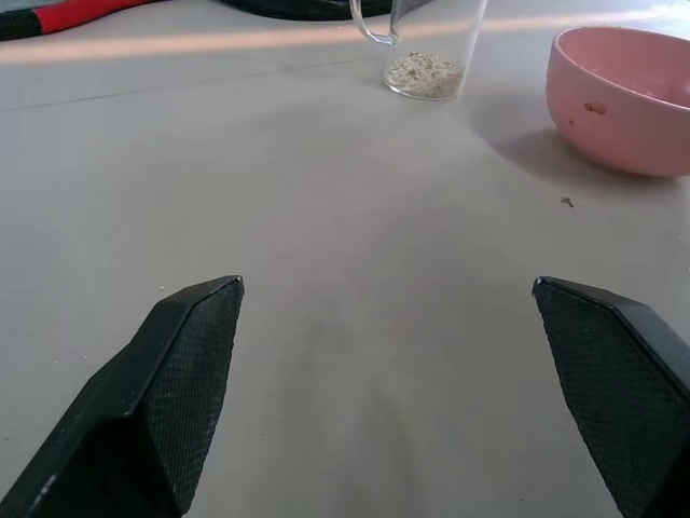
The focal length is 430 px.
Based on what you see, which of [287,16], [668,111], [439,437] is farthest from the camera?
[287,16]

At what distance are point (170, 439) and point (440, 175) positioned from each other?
218mm

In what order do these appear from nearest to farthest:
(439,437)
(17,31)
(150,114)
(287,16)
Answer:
(439,437) < (150,114) < (17,31) < (287,16)

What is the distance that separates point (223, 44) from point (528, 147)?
0.839 ft

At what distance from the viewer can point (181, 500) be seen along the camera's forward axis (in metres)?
0.066

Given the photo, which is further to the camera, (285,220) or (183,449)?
(285,220)

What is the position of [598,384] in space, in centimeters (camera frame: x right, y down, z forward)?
(4.5, 2.2, 7.6)

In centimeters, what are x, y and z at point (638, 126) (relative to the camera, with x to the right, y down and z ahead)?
(14.9, -6.9, 21.6)

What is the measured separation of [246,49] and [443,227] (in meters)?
0.245

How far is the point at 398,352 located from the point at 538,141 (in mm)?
207

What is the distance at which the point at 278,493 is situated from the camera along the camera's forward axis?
0.119 metres

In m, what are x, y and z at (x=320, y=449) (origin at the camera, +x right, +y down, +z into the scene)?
(-0.008, 0.059, 0.132)

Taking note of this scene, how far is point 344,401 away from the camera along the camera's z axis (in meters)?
0.144

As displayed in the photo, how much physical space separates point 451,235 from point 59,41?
13.11 inches

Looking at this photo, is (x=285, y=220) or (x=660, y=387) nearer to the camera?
(x=660, y=387)

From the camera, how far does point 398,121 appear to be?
29.3 cm

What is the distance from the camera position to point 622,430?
69mm

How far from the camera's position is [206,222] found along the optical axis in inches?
7.86

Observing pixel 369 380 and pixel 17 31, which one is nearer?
pixel 369 380

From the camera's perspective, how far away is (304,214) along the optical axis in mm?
212

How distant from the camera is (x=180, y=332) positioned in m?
0.069

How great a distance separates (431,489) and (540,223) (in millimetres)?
155

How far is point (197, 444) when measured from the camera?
0.239 ft
